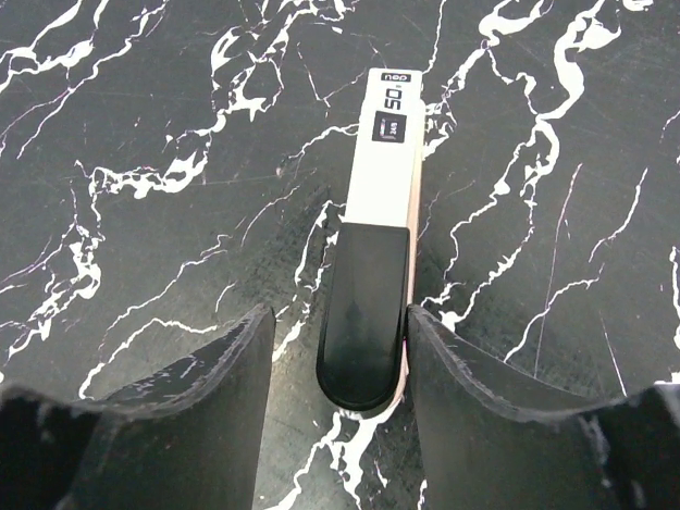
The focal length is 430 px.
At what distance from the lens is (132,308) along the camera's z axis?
0.692 feet

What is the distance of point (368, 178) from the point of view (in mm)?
154

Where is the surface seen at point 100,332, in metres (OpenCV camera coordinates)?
(-0.118, 0.038, 0.210)

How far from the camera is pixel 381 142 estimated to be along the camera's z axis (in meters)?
0.160

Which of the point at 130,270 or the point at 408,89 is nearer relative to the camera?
the point at 408,89

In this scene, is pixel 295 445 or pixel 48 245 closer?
pixel 295 445

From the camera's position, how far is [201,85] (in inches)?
9.32

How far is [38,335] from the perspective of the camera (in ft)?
0.700

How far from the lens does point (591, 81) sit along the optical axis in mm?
212

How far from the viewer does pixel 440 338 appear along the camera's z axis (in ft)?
0.353

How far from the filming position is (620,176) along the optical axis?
0.199 m

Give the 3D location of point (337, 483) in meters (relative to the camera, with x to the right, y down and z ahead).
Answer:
(-0.001, 0.099, 0.182)

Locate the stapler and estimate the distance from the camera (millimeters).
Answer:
(369, 290), 143 millimeters

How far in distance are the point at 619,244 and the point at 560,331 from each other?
49 mm

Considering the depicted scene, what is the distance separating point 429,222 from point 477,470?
147mm

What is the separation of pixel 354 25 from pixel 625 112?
0.146m

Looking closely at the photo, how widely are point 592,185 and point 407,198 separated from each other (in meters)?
0.106

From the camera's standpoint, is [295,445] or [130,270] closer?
[295,445]
